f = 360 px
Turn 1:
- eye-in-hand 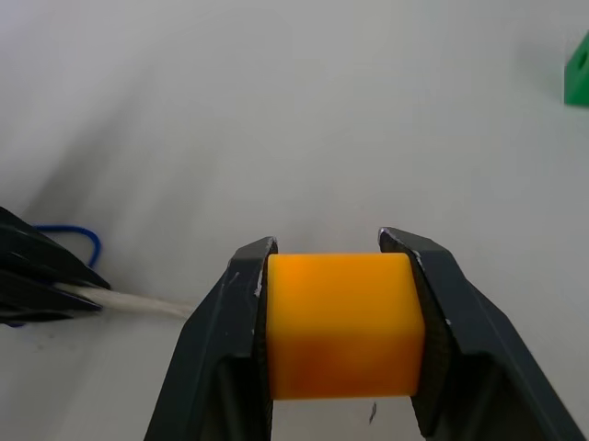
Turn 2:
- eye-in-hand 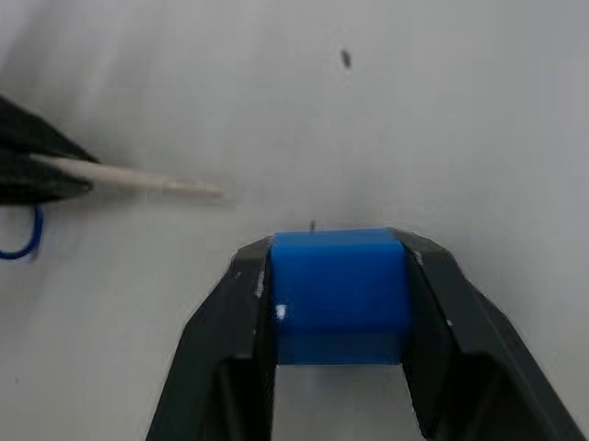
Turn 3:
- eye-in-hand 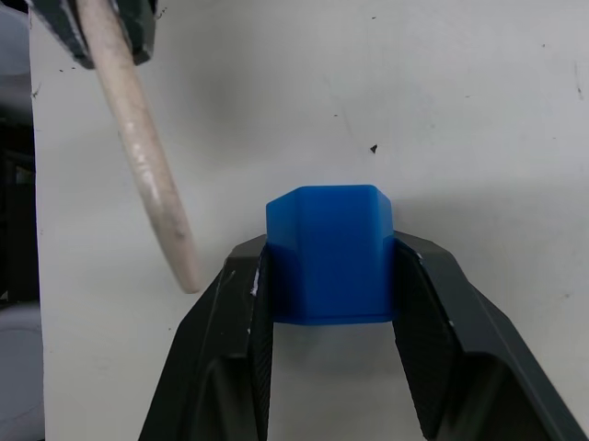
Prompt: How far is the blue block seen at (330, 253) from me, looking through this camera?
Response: 76 millimeters

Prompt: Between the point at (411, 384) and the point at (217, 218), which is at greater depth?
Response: The point at (217, 218)

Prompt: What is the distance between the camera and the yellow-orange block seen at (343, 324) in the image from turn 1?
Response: 66 millimeters

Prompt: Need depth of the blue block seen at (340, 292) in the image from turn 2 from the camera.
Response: 75 millimeters

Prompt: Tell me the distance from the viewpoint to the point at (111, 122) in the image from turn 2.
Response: 139 millimeters

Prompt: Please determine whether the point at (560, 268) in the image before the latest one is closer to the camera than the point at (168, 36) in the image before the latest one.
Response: Yes

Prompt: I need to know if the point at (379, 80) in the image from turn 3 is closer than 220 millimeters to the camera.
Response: Yes

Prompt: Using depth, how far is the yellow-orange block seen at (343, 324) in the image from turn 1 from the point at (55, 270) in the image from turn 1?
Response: 108 millimeters

